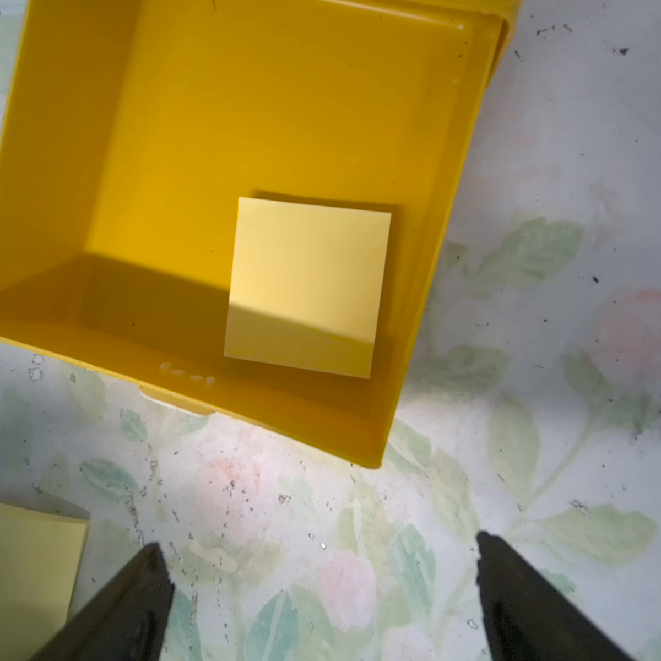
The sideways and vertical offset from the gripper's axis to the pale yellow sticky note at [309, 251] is 8 millimetres left and 42 millimetres up.
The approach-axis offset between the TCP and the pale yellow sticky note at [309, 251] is 126 millimetres.
